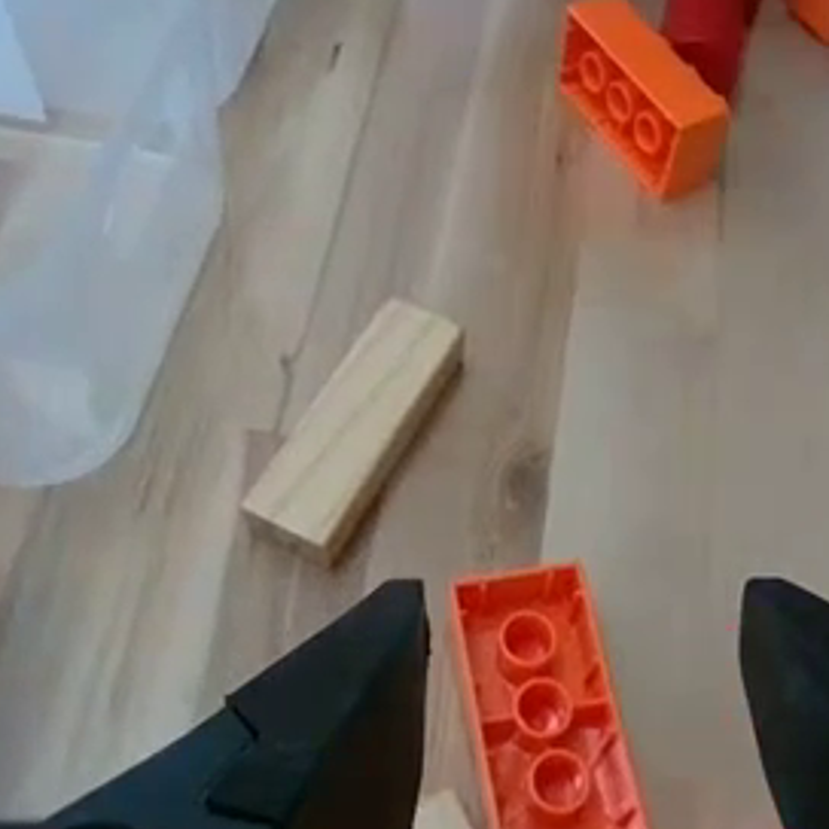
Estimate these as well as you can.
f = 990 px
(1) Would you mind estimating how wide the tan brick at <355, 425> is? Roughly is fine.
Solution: 1 inch
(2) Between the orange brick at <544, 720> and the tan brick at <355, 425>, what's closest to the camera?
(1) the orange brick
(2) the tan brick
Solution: 1
